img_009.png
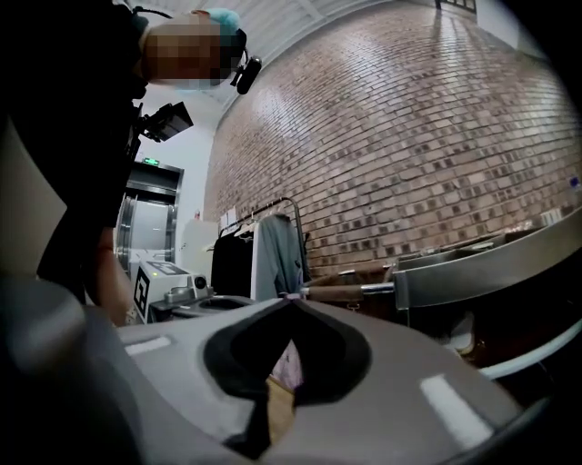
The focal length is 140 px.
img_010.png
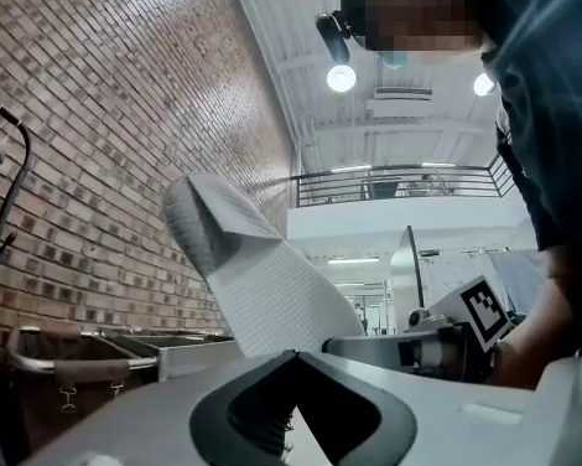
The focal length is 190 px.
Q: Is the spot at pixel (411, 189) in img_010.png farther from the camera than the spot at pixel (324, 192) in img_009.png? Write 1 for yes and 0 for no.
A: 1
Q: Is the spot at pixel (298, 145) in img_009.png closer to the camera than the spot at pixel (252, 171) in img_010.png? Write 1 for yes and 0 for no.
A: 1
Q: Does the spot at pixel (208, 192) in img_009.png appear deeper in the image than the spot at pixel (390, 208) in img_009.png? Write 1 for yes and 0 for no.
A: 1
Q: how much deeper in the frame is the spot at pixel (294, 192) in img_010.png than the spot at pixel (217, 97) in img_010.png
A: 2.426 metres
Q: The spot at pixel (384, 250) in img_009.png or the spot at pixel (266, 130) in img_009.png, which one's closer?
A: the spot at pixel (384, 250) in img_009.png
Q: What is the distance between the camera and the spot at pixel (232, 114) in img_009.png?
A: 2.383 metres
